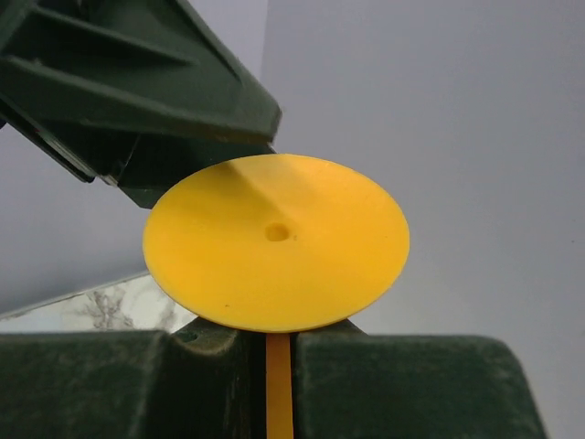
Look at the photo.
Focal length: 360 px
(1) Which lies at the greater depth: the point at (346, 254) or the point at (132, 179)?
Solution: The point at (132, 179).
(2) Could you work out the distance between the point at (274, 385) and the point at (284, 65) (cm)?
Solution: Approximately 65.2 centimeters.
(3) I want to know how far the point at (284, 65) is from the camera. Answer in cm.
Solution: Approximately 64.6 centimeters.
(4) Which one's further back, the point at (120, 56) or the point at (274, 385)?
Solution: The point at (120, 56).
